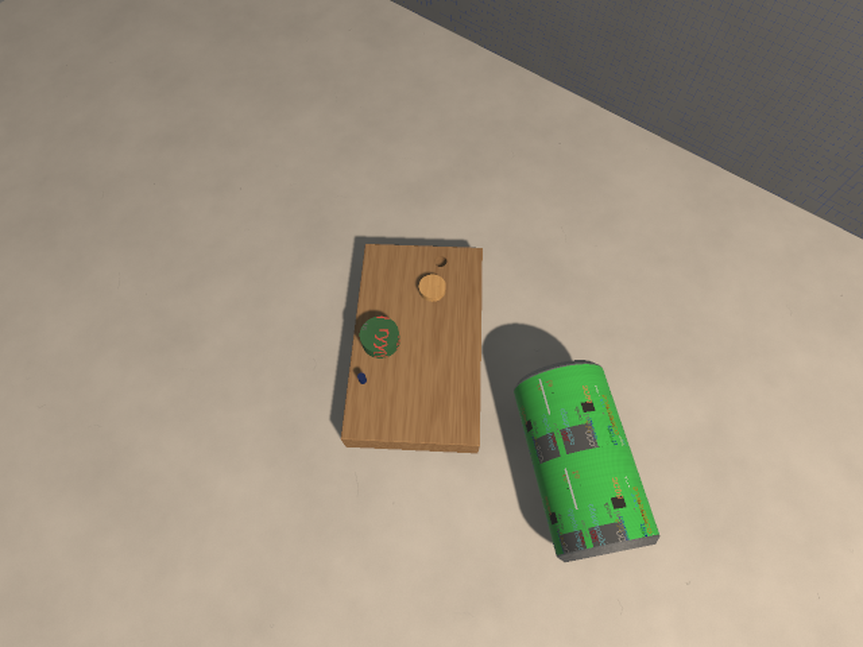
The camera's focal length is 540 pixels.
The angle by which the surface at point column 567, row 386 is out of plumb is 82 degrees.
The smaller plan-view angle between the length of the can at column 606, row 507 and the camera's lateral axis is 80 degrees.
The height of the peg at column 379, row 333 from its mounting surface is 1.2 cm.
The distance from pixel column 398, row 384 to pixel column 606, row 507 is 16.5 cm.
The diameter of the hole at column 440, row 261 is 1.1 cm.
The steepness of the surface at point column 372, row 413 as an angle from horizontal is 0 degrees.
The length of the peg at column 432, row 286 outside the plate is 0.6 cm.
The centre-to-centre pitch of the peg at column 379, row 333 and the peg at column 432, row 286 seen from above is 6.0 cm.
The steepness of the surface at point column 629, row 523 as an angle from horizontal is 13 degrees.
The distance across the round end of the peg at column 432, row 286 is 2.2 cm.
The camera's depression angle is 64 degrees.
